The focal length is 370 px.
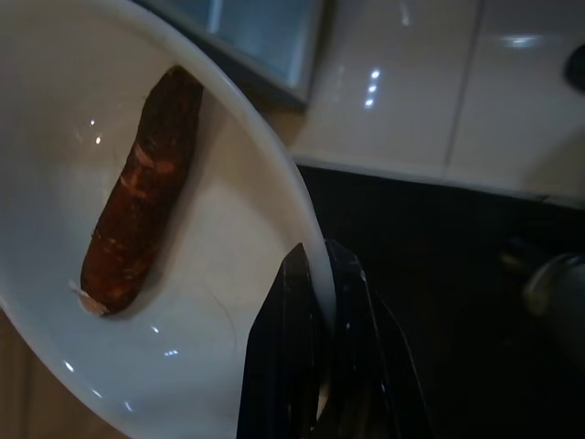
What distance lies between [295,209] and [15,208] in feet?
0.43

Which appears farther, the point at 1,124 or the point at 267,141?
the point at 1,124

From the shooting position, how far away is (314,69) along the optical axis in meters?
0.72

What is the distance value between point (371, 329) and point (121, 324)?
0.410ft

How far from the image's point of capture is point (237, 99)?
0.234 feet

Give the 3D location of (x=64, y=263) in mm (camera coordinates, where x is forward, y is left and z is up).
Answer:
(154, 97, -19)

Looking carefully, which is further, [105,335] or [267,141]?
[105,335]

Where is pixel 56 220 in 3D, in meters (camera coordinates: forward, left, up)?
(0.152, 0.099, 0.000)

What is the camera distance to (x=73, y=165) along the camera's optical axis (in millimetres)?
145

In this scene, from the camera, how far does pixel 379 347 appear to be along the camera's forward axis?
66 mm

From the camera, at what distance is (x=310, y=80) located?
0.74 meters

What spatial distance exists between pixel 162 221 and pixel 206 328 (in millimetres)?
47

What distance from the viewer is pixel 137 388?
14.6cm

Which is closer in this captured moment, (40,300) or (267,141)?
(267,141)

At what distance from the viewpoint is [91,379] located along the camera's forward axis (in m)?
0.15

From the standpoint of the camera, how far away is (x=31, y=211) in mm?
148

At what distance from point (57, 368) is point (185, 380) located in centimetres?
5.2

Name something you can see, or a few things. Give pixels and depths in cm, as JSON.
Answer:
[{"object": "white bowl", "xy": [229, 275], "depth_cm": 13.5}]
